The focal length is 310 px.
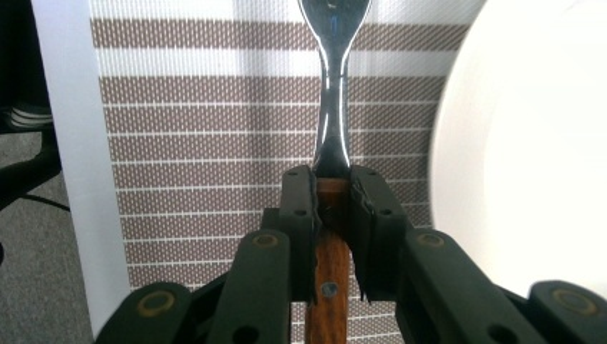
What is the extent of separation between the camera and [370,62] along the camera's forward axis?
0.142 meters

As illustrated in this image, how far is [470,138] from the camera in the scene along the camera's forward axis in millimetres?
123

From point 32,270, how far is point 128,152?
98.1cm

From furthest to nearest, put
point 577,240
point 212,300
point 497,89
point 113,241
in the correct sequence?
point 577,240
point 113,241
point 497,89
point 212,300

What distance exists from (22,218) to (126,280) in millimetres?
889

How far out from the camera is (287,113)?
0.142 metres

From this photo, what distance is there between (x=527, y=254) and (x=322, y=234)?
0.445ft

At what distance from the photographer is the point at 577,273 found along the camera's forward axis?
0.171 m

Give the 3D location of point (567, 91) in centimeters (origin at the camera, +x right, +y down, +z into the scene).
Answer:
(12.9, -3.9, 15.1)

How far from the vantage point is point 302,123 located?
14.4cm

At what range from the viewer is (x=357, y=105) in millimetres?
145

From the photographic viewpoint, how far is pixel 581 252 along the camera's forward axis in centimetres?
16.9

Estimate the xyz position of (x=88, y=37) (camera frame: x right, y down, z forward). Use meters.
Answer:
(-0.088, -0.055, 0.127)

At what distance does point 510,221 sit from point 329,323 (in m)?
0.124

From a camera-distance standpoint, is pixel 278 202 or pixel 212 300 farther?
pixel 278 202

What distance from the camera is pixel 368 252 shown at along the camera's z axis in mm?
76

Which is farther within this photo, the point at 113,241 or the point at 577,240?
the point at 577,240

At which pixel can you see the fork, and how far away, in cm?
(332, 86), 9.4 cm
